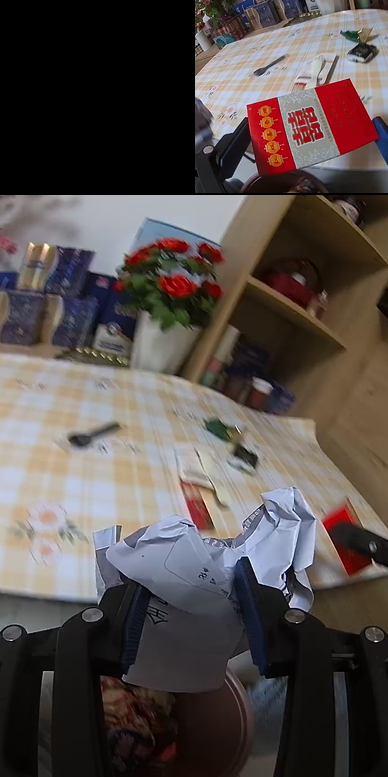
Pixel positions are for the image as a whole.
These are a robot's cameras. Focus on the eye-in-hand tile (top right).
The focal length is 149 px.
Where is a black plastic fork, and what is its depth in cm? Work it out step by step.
Pixel: (271, 65)
Edges: (254, 74), (285, 58)
Span in pixels = √((285 - 254)² + (74 - 58)²) = 35 px
True span ≈ 10.0 cm
Depth = focal length · true span / span in pixels = 149 · 10.0 / 35 = 42.6 cm
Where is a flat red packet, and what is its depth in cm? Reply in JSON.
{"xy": [310, 123], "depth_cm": 9.7}
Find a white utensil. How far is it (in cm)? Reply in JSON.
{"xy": [318, 71], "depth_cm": 30.8}
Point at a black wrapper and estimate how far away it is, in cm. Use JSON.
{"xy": [361, 51], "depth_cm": 31.7}
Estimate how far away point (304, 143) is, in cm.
8.9
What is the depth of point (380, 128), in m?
0.092
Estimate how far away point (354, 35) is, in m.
0.379
